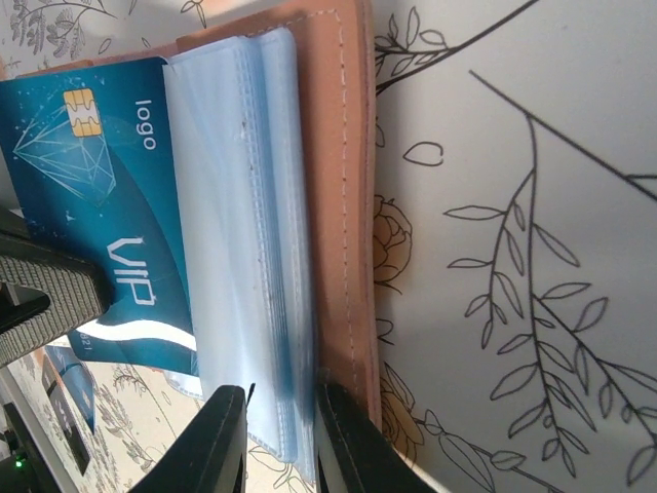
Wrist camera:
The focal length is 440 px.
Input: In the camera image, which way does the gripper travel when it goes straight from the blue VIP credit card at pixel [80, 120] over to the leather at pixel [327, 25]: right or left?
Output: Right.
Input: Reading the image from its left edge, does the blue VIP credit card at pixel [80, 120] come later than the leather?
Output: No.
